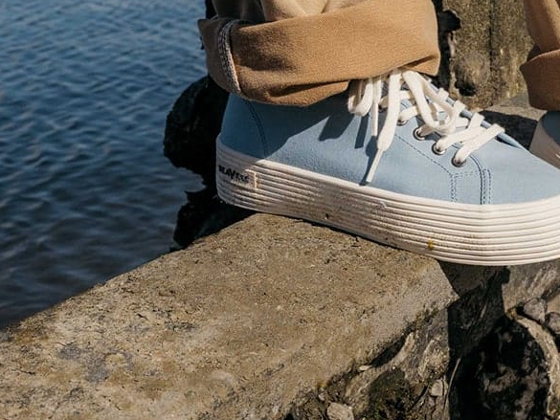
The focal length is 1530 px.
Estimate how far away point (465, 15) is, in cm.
143.1
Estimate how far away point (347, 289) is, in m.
1.01
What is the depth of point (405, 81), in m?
1.08
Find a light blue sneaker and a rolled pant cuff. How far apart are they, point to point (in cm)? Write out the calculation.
Light blue sneaker: pixel (401, 172), depth ≈ 105.4 cm
Rolled pant cuff: pixel (324, 48), depth ≈ 101.3 cm
Difference across the image ≈ 9.8 cm
Depth difference = 105.4 − 101.3 = 4.1 cm
Distance = √(difference across the image² + depth difference²) = √(9.8² + 4.1²) = 10.6 cm
